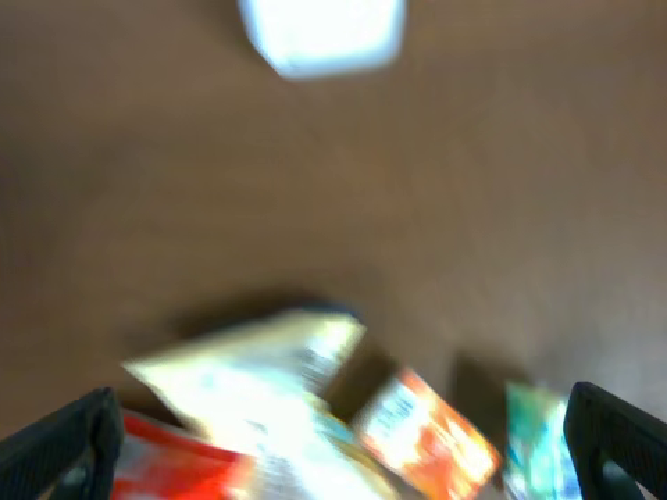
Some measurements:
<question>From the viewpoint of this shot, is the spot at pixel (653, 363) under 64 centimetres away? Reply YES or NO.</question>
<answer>YES</answer>
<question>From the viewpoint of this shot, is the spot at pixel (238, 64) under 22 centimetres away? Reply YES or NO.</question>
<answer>NO</answer>
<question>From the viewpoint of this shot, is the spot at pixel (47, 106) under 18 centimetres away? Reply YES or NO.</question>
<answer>NO</answer>
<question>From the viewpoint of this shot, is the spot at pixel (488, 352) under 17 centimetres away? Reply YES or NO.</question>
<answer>NO</answer>
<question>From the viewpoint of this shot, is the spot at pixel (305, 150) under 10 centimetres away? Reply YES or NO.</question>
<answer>NO</answer>
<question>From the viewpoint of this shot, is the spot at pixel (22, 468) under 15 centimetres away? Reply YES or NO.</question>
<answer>YES</answer>
